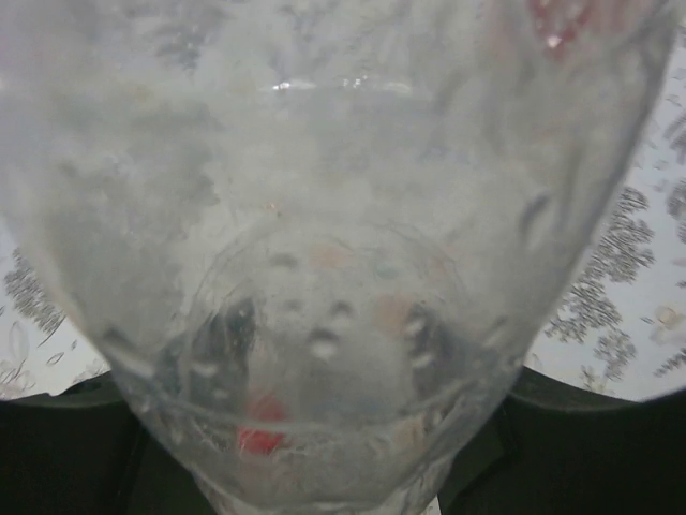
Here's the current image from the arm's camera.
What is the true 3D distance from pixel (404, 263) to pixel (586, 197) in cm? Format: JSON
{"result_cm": 9.5}

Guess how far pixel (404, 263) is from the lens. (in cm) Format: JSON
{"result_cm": 19.2}

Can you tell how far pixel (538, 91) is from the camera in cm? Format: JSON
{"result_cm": 20.9}

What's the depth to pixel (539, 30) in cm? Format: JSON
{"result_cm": 21.4}

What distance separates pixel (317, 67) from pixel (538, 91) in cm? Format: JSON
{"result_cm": 11.2}

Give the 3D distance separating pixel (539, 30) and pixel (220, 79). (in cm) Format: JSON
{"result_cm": 16.6}

